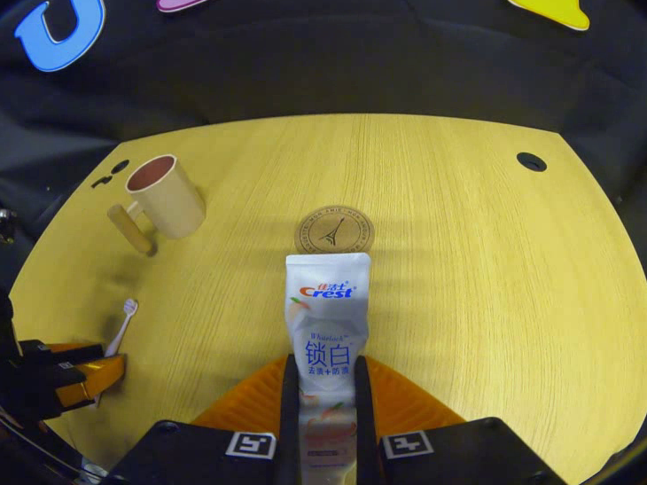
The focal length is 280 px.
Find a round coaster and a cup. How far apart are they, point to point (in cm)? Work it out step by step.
Round coaster: at (336, 228), depth: about 34.1 cm
Cup: at (159, 186), depth: about 29.0 cm
Offset across the image: about 21.5 cm
Depth offset = 34.1 - 29.0 = 5.1 cm
Distance = sqrt(offset across the image^2 + depth offset^2) = sqrt(21.5^2 + 5.1^2) = 22.1 cm
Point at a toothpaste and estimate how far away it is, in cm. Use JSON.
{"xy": [328, 277], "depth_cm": 13.5}
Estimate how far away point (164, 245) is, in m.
0.356
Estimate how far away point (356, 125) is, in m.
0.491
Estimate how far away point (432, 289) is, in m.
0.270
